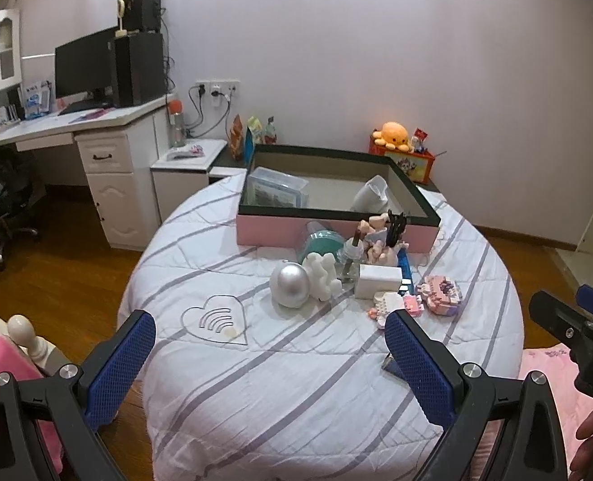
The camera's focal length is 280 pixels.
The surface at (220,357) is at a depth of 0.23 m.
Relative to the camera, the surface at (390,387) sits at a depth of 0.22 m.
Between the surface at (172,75) and the surface at (316,372), the one that lies farther from the camera is the surface at (172,75).
The estimated depth of the surface at (381,125) from the camera is 1.41 m.
The segment joining the surface at (252,130) and the surface at (381,125) has a length of 0.72 m.
